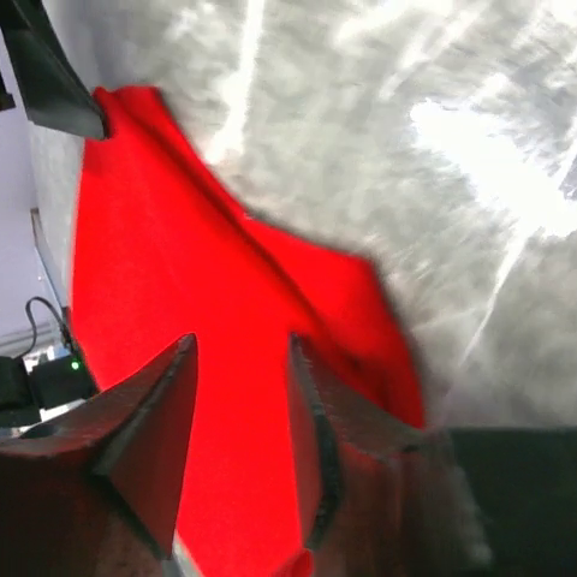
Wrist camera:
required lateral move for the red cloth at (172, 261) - Left.
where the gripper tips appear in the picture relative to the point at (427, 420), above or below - Above.
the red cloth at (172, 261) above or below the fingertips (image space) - Above.
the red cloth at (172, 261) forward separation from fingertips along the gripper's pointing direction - 6.8 cm.
